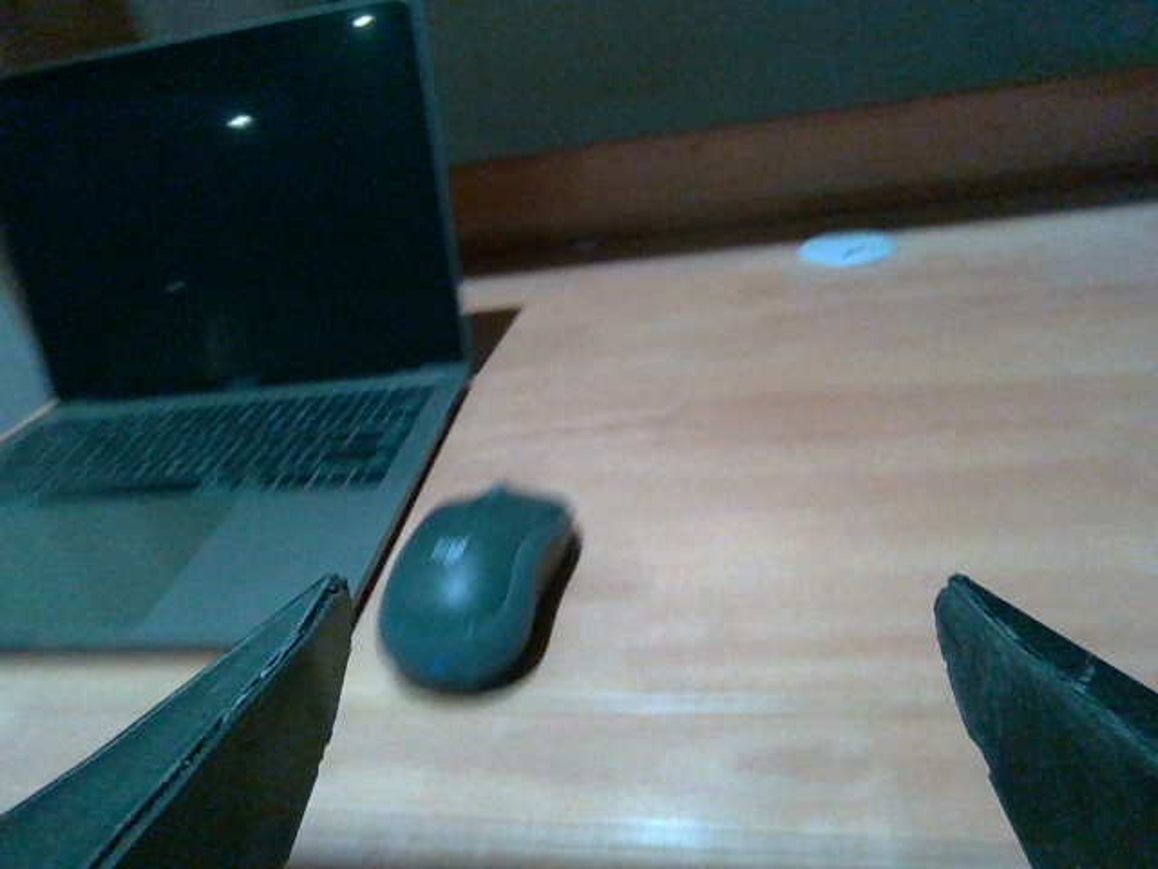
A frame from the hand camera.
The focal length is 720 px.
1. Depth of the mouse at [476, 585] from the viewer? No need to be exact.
~24 cm.
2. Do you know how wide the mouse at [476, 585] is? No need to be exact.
~6 cm.
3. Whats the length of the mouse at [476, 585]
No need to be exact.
~8 cm.
